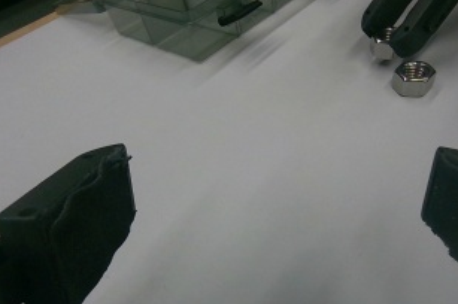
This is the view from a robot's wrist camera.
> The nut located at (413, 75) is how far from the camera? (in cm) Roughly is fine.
20 cm
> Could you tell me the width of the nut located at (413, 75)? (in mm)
24 mm
